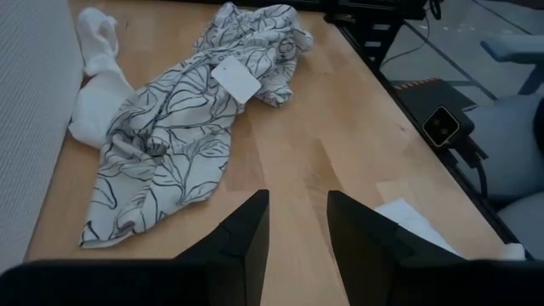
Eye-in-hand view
[request] how far away is point x=353, y=82 from the camera in this shot
Round it.
[reply] 46 cm
[request] Need depth of the leaf-print garment at x=191, y=115 from the camera. Round it.
[reply] 28 cm
[request] the depth at point x=236, y=198? Round it.
[reply] 28 cm
